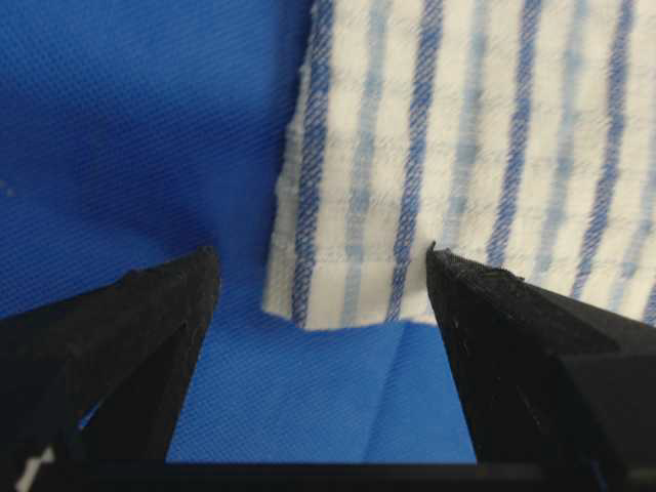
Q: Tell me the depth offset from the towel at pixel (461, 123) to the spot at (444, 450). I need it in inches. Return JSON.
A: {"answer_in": 1.3}
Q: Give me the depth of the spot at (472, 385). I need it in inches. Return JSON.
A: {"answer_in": 5.3}
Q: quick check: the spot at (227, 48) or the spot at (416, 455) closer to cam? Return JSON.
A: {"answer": "spot at (227, 48)"}
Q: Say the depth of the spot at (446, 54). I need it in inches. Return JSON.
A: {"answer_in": 5.8}
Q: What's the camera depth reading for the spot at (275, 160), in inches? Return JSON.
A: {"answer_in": 5.9}
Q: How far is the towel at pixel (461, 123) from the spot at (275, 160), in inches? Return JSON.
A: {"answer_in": 1.8}
